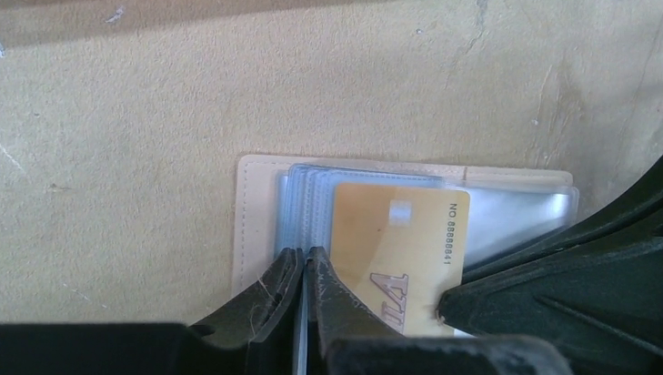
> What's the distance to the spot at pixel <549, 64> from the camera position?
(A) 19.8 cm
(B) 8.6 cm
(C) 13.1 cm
(A) 19.8 cm
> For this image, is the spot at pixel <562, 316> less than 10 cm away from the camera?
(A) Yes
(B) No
(B) No
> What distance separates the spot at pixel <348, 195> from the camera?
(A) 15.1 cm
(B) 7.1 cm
(A) 15.1 cm
